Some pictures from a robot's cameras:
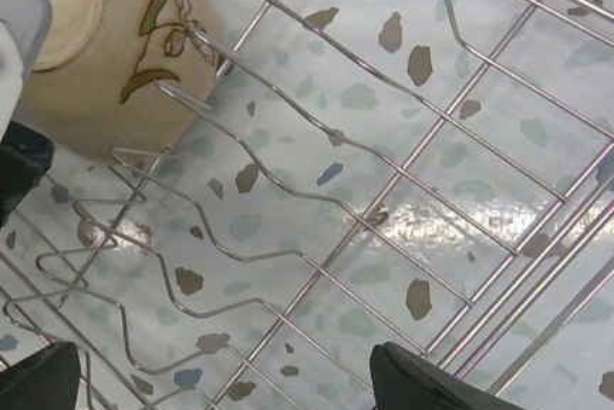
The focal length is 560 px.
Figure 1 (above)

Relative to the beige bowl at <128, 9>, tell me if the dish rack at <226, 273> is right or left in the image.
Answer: right
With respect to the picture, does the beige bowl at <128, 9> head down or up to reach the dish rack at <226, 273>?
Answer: down
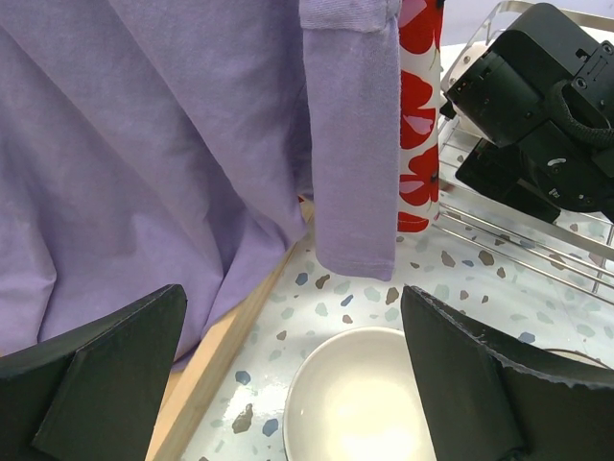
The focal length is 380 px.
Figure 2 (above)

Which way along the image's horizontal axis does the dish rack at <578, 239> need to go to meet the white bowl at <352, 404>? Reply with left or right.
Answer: left
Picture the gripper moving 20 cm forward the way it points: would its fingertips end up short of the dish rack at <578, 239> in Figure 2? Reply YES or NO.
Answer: NO
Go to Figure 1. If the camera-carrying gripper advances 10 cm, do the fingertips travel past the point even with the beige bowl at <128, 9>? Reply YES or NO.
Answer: NO
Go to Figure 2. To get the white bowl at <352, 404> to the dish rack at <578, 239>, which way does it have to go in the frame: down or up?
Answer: up
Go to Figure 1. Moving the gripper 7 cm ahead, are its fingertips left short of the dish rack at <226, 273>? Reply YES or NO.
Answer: YES
